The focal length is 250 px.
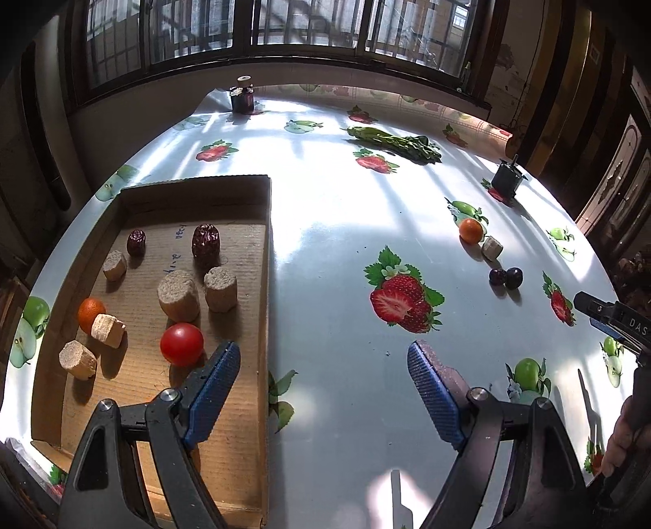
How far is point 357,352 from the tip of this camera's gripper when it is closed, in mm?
59

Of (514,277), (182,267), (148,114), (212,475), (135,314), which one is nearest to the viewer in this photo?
(212,475)

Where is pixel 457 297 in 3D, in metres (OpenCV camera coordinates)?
(0.130, 0.023, 0.220)

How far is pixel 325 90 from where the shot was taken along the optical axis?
52.1 cm

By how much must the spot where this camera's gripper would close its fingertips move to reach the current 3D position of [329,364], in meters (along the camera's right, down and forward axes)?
(0.004, 0.030, 0.040)

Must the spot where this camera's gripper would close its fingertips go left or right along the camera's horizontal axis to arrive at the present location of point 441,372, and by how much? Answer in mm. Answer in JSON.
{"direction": "right", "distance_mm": 47}

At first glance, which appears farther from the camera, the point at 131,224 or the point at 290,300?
the point at 131,224

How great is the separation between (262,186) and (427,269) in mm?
193

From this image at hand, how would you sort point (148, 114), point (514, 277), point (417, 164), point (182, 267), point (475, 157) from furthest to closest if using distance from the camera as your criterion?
point (148, 114), point (475, 157), point (417, 164), point (514, 277), point (182, 267)

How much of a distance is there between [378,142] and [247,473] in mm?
501

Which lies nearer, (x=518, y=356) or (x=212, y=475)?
(x=212, y=475)

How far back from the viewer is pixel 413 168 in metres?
0.374

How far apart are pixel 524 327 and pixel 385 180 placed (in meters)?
0.266

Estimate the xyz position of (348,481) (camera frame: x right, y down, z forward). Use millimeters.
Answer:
(15, 133, 119)

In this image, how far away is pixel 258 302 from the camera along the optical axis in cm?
19.3

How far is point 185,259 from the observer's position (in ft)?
0.683

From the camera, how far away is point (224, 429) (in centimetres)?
13.0

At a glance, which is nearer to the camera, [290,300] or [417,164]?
[290,300]

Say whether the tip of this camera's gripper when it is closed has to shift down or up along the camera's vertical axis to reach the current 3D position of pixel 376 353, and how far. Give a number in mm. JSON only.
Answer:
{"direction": "down", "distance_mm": 25}

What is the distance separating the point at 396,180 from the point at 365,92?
1.220 feet

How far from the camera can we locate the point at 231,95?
45.4 cm

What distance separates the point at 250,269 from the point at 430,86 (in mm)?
1310

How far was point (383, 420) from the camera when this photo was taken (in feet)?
0.484

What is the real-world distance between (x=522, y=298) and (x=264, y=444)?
0.989 feet

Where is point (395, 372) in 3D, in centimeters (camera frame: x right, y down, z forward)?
(5.3, 7.3, 17.0)

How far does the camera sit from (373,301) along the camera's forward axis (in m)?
0.208

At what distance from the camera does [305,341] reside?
180 mm
